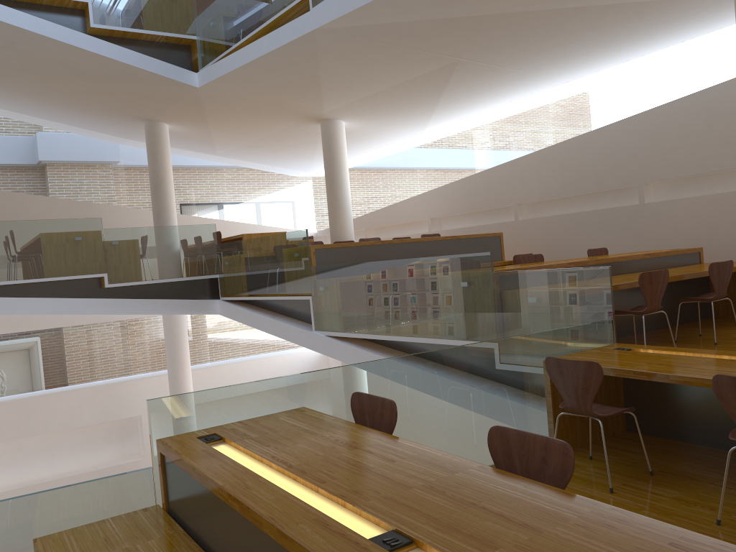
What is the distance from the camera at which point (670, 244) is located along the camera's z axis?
7976 mm

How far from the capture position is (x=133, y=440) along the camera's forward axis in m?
13.6

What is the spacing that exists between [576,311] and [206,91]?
23.3 feet

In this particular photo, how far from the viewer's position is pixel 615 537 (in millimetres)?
1566

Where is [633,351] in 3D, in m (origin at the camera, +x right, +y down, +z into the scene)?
(1.75, 0.50, 4.21)

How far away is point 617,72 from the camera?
851cm

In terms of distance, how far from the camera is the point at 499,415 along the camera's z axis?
3.98 metres

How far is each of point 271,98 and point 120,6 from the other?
8.01 ft

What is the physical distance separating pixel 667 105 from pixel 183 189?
998cm

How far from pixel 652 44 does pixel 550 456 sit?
712cm

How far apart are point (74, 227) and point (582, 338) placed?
6939 millimetres

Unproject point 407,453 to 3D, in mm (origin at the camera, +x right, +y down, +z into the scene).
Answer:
(149, 663, 2384)

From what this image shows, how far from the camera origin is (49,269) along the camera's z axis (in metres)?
8.38

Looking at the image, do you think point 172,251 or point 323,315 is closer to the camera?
point 323,315

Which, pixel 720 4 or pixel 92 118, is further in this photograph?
pixel 92 118

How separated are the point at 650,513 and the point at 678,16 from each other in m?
5.84

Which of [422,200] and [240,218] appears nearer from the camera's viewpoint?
[422,200]

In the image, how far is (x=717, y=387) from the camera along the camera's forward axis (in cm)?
285

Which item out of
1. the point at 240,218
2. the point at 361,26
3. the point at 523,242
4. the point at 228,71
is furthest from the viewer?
the point at 240,218

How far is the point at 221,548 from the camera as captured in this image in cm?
229

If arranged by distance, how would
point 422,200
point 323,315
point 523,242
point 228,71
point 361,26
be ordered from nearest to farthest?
point 361,26
point 323,315
point 228,71
point 523,242
point 422,200

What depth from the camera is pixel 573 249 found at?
922cm

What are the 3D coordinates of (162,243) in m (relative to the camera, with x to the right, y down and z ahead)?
(-2.96, -0.47, 9.18)
